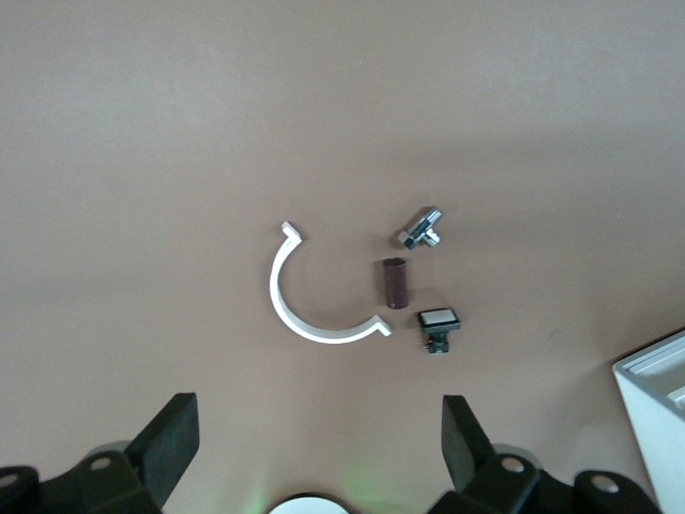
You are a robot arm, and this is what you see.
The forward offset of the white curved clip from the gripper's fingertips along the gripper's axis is 37.5 cm.
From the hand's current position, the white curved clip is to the left.
